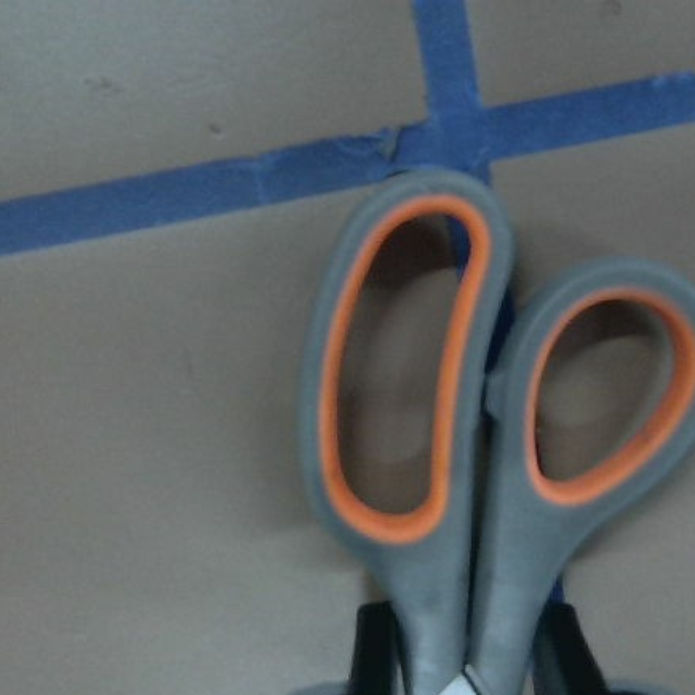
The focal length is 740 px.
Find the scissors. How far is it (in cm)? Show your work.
Position in the image: (467, 631)
Endpoints: (303, 366), (585, 539)
Span in the image = sqrt((585 - 303)^2 + (539 - 366)^2) = 331 px
Real span: about 6.5 cm
Distance from the camera = focal length * real span / span in the image = 740 * 6.5 / 331 = 14.5 cm
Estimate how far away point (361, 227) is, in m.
0.142
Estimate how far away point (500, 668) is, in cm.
14.4
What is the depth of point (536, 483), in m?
0.143
